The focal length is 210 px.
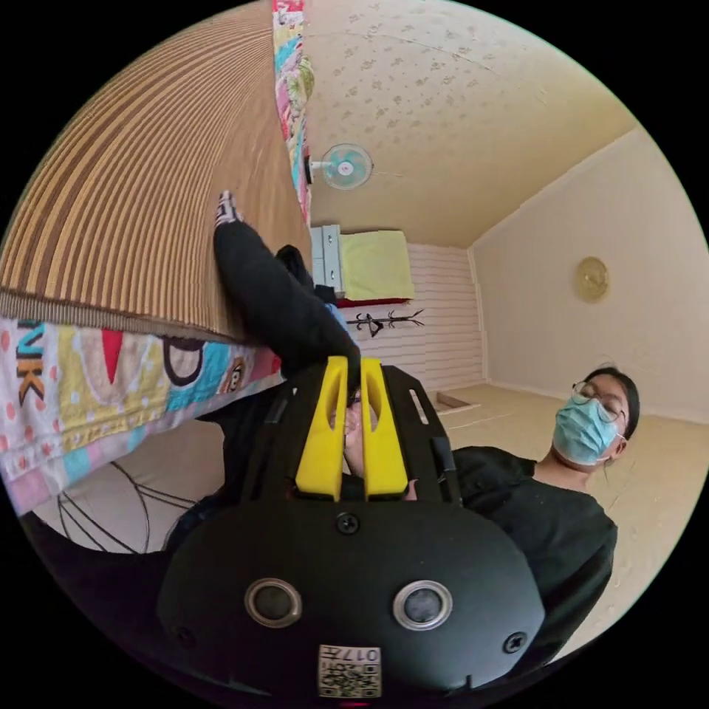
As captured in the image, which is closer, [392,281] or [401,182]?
[401,182]

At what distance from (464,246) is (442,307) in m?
1.231

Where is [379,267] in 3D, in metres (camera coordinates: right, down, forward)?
(0.265, -1.190, 2.469)

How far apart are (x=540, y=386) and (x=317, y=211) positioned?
137.57 inches

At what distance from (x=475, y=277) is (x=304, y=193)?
3.095 metres

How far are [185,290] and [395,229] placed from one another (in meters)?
2.983

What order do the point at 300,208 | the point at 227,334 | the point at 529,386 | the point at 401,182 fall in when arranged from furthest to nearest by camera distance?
1. the point at 529,386
2. the point at 401,182
3. the point at 300,208
4. the point at 227,334

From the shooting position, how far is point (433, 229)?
8.135 ft

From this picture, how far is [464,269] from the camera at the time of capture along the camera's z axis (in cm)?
304.7

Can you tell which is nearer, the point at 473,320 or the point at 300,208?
the point at 300,208

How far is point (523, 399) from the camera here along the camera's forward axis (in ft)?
6.483

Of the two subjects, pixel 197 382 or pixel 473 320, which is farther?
pixel 473 320

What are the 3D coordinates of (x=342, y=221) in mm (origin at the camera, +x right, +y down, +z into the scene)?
(-209, -1752, 2246)

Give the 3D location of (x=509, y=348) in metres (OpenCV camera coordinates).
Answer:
(2.217, -0.201, 2.597)

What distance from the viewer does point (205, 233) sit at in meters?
0.179

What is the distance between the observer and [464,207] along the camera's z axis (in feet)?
6.354

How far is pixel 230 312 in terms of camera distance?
0.868ft

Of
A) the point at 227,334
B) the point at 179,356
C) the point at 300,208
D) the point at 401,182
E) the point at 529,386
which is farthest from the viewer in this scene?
the point at 529,386

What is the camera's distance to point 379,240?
8.097 feet

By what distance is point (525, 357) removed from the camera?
2.300 m

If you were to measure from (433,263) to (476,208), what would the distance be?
3.697 ft

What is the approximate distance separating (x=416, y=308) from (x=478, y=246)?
5.266ft
